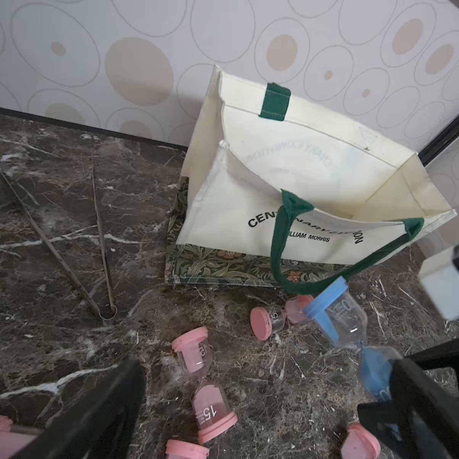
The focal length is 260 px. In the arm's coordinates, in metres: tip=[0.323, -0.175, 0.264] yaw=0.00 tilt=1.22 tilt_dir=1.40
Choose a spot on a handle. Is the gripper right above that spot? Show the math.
Handle: pixel (295, 206)
Spot straight below the gripper: (161, 434)
Error right in the image ≈ 0.049 m
Error up in the image ≈ 0.141 m
Image right, in the arm's axes = (cos(yaw), sin(yaw)) = (cos(0.00), sin(0.00)) = (1.000, 0.000)
Image up, in the arm's axes = (-sin(yaw), cos(yaw)) = (0.000, 1.000)
Move = error right × image right + error up × image up = 0.049 × (1.000, 0.000) + 0.141 × (0.000, 1.000) = (0.049, 0.141) m
New position = tip + move = (0.323, -0.175) + (0.049, 0.141) = (0.372, -0.034) m
Distance to move = √(0.049² + 0.141²) = 0.149 m
Lined up (within 0.02 m)? 0.149 ≥ 0.02, so no
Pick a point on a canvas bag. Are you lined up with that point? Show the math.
Canvas bag: pixel (282, 161)
Spot straight below the gripper: (161, 434)
Error right in the image ≈ 0.079 m
Error up in the image ≈ 0.309 m
Image right, in the arm's axes = (cos(yaw), sin(yaw)) = (cos(0.00), sin(0.00)) = (1.000, 0.000)
Image up, in the arm's axes = (-sin(yaw), cos(yaw)) = (0.000, 1.000)
Move = error right × image right + error up × image up = 0.079 × (1.000, 0.000) + 0.309 × (0.000, 1.000) = (0.079, 0.309) m
New position = tip + move = (0.323, -0.175) + (0.079, 0.309) = (0.402, 0.134) m
Distance to move = √(0.079² + 0.309²) = 0.319 m
Lined up (within 0.02 m)? 0.319 ≥ 0.02, so no
